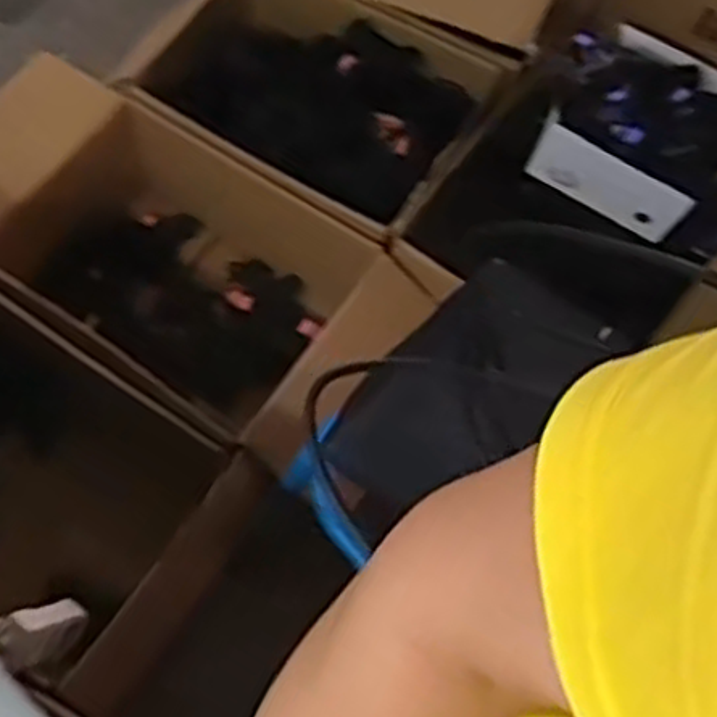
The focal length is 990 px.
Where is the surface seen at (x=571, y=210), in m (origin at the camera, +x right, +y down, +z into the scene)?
(0.262, -0.191, 1.300)

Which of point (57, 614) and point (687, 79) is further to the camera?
point (687, 79)

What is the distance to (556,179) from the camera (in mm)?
1211

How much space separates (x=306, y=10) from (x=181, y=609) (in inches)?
33.10

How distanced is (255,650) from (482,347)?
1.534ft

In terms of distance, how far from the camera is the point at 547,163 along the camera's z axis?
3.918ft

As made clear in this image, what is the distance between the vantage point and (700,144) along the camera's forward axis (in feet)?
3.864

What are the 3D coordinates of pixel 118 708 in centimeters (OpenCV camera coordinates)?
(-24.4, 35.0, 100.5)

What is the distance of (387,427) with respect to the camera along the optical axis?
0.801 meters

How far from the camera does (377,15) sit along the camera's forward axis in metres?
1.368

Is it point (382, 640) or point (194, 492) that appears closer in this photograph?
point (382, 640)

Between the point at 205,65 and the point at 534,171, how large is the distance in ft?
1.516

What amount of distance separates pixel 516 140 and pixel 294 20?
396 millimetres

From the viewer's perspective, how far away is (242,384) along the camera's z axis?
1398 millimetres

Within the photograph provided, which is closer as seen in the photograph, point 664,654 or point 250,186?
point 664,654

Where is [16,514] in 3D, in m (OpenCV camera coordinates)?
(-0.439, 0.202, 1.240)

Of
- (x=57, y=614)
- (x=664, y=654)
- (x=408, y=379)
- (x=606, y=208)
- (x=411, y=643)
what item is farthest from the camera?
(x=606, y=208)

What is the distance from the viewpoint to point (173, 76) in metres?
1.304

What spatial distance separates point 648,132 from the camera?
3.755 feet

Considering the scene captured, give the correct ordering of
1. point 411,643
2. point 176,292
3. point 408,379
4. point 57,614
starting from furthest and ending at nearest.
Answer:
1. point 176,292
2. point 57,614
3. point 408,379
4. point 411,643

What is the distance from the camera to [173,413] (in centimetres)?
113.2

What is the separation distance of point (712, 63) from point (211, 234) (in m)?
0.699

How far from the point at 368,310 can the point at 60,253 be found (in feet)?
1.469
